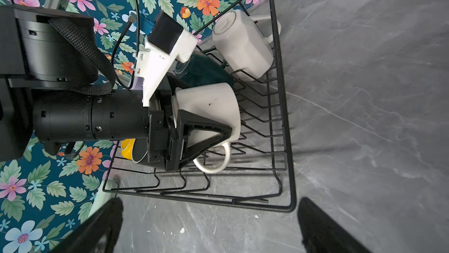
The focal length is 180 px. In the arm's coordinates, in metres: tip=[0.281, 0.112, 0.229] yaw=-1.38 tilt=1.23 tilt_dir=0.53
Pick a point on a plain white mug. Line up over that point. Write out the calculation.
Plain white mug: at (240, 42)
Where the gripper would land: (324, 226)
Error right in the picture ≈ -0.009 m
Error up in the picture ≈ 0.233 m
Picture right, in the arm's axes = (cos(yaw), sin(yaw)) = (cos(-1.38), sin(-1.38)) = (0.190, -0.982)
Picture up, in the arm's axes = (-sin(yaw), cos(yaw)) = (0.982, 0.190)
Move = error right × picture right + error up × picture up = -0.009 × (0.190, -0.982) + 0.233 × (0.982, 0.190) = (0.227, 0.053) m
Target = tip + move = (0.281, 0.112) + (0.227, 0.053) = (0.508, 0.165) m
Distance to move = √(0.227² + 0.053²) = 0.233 m
Lined up before the move (within 0.02 m)? 0.233 ≥ 0.02, so no
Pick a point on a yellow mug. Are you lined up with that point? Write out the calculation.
Yellow mug: at (128, 152)
Where the gripper would land: (324, 226)
Error right in the picture ≈ -0.331 m
Error up in the picture ≈ 0.144 m
Picture right, in the arm's axes = (cos(yaw), sin(yaw)) = (cos(-1.38), sin(-1.38)) = (0.190, -0.982)
Picture up, in the arm's axes = (-sin(yaw), cos(yaw)) = (0.982, 0.190)
Move = error right × picture right + error up × picture up = -0.331 × (0.190, -0.982) + 0.144 × (0.982, 0.190) = (0.079, 0.352) m
Target = tip + move = (0.281, 0.112) + (0.079, 0.352) = (0.360, 0.464) m
Distance to move = √(0.079² + 0.352²) = 0.361 m
Lined up (within 0.02 m)? 0.361 ≥ 0.02, so no
